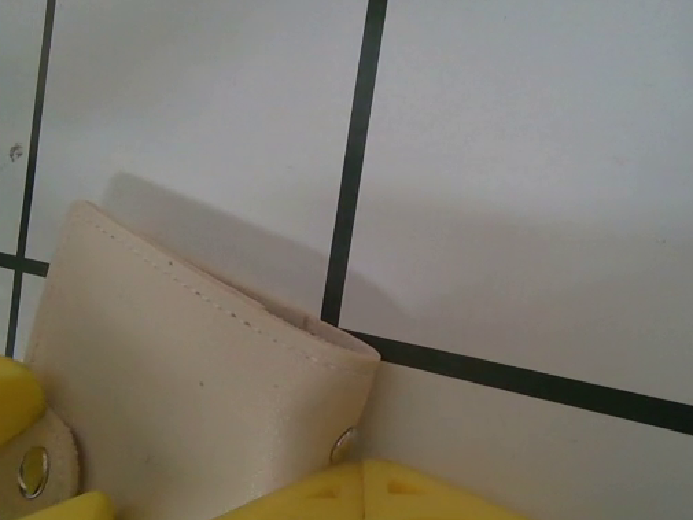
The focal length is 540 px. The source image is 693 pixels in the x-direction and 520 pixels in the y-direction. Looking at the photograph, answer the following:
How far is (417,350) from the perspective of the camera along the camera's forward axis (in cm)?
9.1

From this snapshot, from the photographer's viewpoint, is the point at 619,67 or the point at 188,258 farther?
the point at 188,258

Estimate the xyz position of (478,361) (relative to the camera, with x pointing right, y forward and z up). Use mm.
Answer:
(21, 86, -16)

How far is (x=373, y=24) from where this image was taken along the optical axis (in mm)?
100

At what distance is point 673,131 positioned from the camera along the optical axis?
0.247ft

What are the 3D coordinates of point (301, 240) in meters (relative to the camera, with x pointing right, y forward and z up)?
(-0.009, 0.104, 0.004)

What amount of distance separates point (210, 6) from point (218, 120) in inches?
1.01

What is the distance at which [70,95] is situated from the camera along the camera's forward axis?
142 mm

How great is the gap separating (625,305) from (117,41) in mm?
126

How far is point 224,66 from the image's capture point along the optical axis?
0.117 meters

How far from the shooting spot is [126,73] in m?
0.132

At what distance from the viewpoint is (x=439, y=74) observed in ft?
0.305

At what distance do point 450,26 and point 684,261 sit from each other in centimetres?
5.2

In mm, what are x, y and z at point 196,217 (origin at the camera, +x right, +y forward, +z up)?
(-32, 118, 9)

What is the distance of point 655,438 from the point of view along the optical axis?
0.073m

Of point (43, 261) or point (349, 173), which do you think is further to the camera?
point (43, 261)

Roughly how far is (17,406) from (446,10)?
0.111 metres

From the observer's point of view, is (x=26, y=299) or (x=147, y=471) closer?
(x=147, y=471)

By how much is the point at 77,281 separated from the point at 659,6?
111mm

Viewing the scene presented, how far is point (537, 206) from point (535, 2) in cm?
3.2

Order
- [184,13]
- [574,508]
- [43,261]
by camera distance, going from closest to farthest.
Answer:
[574,508]
[184,13]
[43,261]

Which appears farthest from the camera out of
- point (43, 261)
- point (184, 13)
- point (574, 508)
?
point (43, 261)

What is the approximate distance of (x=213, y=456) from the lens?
8.7 cm
